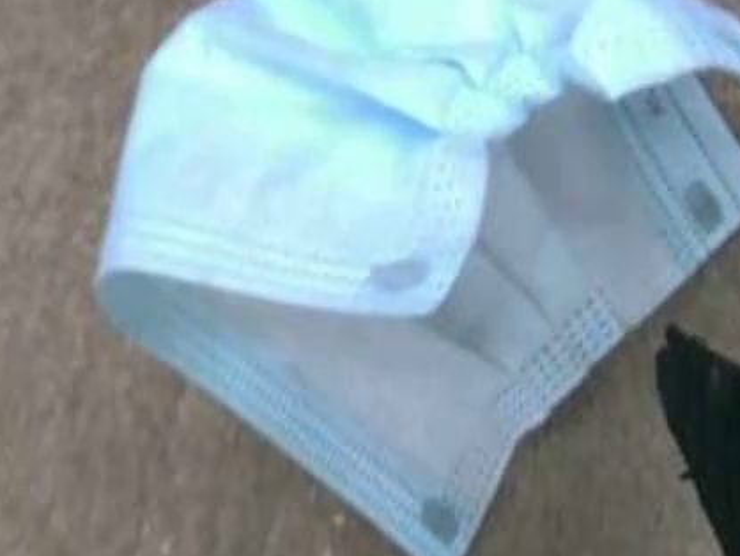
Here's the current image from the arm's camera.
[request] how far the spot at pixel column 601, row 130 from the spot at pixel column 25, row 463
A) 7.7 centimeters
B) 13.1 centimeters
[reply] B
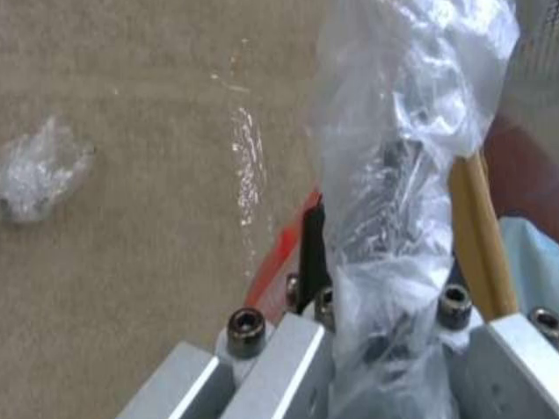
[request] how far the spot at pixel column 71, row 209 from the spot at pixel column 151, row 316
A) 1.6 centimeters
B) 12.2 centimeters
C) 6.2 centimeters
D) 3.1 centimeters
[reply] B
